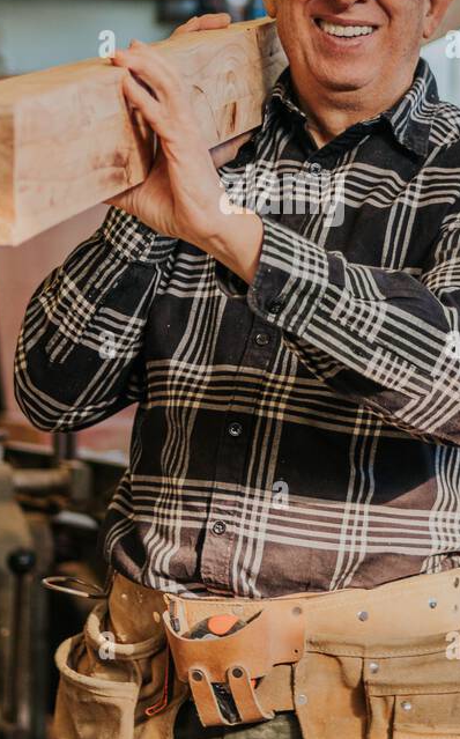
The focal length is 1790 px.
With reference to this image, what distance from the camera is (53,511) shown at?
4.39 metres

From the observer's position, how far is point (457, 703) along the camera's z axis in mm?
1835

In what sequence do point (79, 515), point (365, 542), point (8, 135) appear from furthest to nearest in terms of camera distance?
point (79, 515) → point (365, 542) → point (8, 135)

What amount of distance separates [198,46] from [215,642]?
60cm

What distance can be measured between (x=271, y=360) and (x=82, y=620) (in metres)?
3.59

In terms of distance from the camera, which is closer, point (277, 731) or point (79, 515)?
point (277, 731)

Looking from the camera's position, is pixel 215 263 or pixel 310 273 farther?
pixel 215 263

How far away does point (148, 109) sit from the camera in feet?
5.17

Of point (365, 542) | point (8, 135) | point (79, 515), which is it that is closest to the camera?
point (8, 135)

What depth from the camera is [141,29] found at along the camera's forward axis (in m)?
8.58

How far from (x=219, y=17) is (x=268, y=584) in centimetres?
60

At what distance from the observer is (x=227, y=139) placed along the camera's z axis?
6.27 ft

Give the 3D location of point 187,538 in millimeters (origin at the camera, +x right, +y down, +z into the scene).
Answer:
(-43, 171, 1834)

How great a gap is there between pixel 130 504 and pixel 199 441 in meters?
0.14

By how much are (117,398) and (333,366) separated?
0.42 m

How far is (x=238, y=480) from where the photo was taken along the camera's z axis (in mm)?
1803

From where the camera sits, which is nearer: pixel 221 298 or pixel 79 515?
pixel 221 298

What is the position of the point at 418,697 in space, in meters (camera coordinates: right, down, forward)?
(0.19, 0.33, 1.81)

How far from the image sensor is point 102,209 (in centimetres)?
685

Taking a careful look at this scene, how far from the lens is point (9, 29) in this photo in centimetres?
832

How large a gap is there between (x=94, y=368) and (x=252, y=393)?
173mm

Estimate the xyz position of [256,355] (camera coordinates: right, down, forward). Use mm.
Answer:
(26, -14, 1822)

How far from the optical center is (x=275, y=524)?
1.79m
